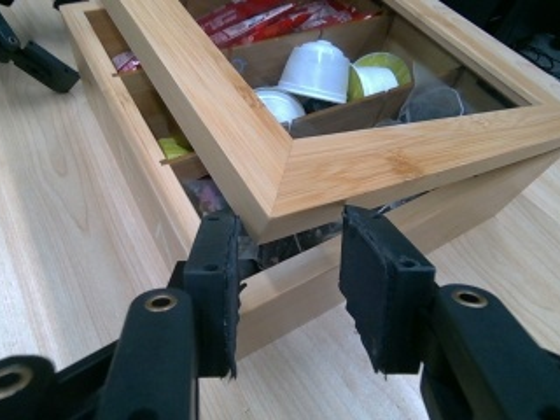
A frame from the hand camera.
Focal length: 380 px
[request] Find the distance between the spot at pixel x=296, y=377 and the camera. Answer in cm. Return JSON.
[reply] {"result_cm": 19.8}
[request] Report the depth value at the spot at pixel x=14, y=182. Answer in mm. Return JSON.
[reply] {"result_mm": 236}
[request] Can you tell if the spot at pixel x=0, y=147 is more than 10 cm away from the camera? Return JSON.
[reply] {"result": true}
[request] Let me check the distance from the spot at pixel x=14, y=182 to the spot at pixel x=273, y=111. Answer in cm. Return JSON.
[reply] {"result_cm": 17.3}
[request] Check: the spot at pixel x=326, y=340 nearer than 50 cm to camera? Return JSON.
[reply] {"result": true}
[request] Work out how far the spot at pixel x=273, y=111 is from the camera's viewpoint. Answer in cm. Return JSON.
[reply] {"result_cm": 22.5}
